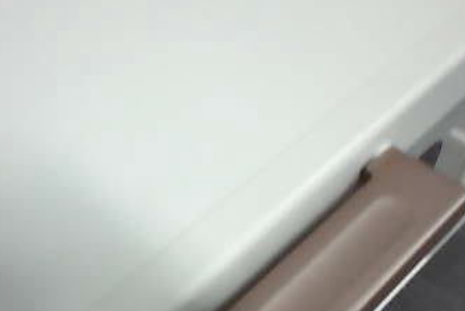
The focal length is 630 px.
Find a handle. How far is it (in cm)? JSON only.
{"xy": [352, 264], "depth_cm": 16.0}
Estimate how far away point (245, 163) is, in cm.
16.3
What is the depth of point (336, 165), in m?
0.164
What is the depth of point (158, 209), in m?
0.156
